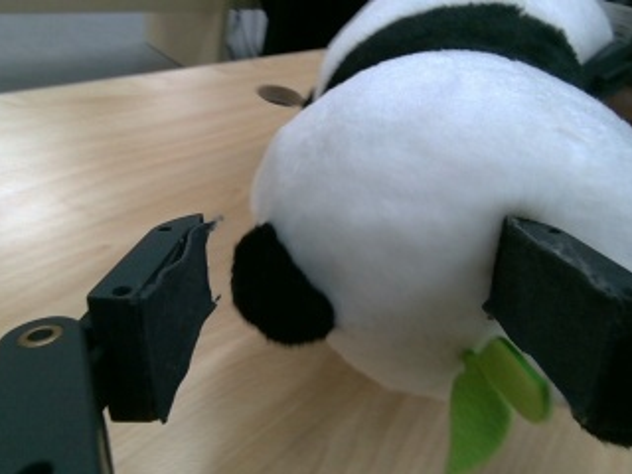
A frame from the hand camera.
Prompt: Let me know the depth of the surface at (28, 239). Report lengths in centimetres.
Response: ~22.1 cm.

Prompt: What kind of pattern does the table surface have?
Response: Light wood grain

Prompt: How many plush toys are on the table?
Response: There is one plush toy on the table.

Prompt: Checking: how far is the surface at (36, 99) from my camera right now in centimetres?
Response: ~32.2 cm.

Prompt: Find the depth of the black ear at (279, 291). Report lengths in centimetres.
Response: ~13.8 cm.

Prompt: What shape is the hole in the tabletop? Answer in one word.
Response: Round

